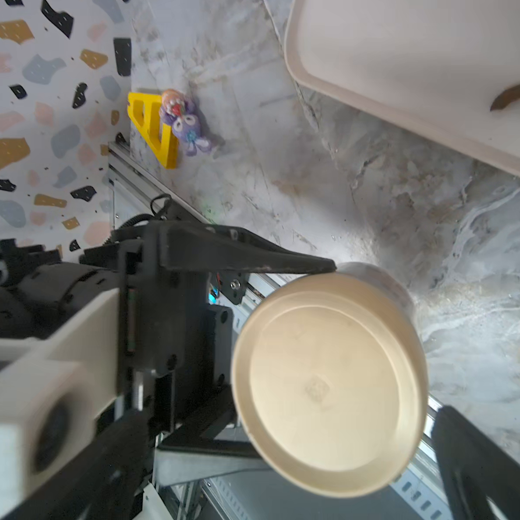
Estimate the distance between the camera and the beige round lid. Use inches. Return JSON.
=> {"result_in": 4.3}
Teleop here, how wide is the beige round lid so I can set the jaws? Use inches. Return JSON.
=> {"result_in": 2.9}
